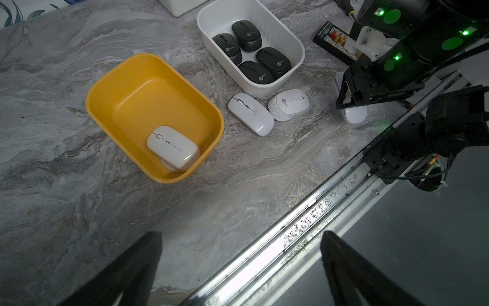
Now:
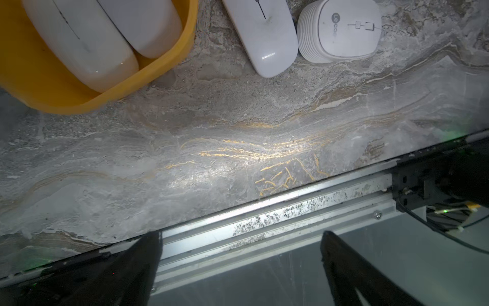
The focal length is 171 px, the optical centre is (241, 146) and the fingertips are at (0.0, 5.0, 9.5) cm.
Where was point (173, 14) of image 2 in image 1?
[213, 125]
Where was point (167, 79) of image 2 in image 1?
[214, 155]
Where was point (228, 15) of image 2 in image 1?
[236, 117]
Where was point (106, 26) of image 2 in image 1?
[185, 139]
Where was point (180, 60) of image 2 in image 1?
[218, 144]
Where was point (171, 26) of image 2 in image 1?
[213, 130]
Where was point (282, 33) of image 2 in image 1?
[263, 114]
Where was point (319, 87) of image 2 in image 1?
[293, 131]
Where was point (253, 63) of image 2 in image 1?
[255, 132]
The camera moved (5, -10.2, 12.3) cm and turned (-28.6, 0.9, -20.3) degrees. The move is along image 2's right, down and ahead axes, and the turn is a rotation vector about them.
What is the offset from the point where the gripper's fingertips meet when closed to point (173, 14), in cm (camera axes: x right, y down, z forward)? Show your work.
Match in image 1: (213, 125)
Lens distortion: small
Without the rotation = (213, 125) rotated by (28.6, -0.9, 20.3) degrees = (232, 13)
Parallax in x = 232 - 173 = 59 px
Pixels from centre = 232 - 241 = -9 px
Depth = (focal length * move right - pixels from centre * move ahead) / parallax = (171 * 5 - (-9) * 12.3) / 59 = (855 - (-110.7)) / 59 = 965.7 / 59 = 16.4 cm
Right of the camera ~ -6.5 cm
Down from the camera ~ -11.8 cm
Offset = (right, down, depth) - fingertips = (-6.5, -11.8, 16.4) - (0.0, 5.0, 9.5) = (-6.5, -16.8, 6.9) cm
If I closed now, would that point be between the fingertips? no
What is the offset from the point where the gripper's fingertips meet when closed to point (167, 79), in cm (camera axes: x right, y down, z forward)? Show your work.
Match in image 1: (214, 155)
Lens distortion: small
Without the rotation = (214, 155) rotated by (28.6, -0.9, 20.3) degrees = (223, 54)
Parallax in x = 223 - 167 = 56 px
Pixels from centre = 223 - 241 = -18 px
Depth = (focal length * move right - pixels from centre * move ahead) / parallax = (171 * 5 - (-18) * 12.3) / 56 = (855 - (-221.4)) / 56 = 1076.4 / 56 = 19.2 cm
Right of the camera ~ -8.3 cm
Down from the camera ~ -7.0 cm
Offset = (right, down, depth) - fingertips = (-8.3, -7.0, 19.2) - (0.0, 5.0, 9.5) = (-8.3, -12.0, 9.7) cm
If I closed now, would that point be between the fingertips? no
